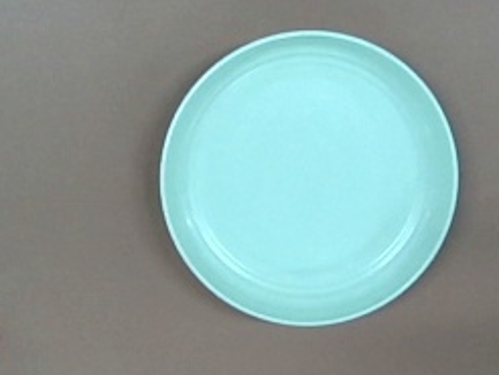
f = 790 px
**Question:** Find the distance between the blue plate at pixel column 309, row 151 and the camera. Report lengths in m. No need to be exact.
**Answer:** 0.54m.

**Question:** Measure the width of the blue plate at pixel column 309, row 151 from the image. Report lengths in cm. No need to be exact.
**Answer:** 20cm.

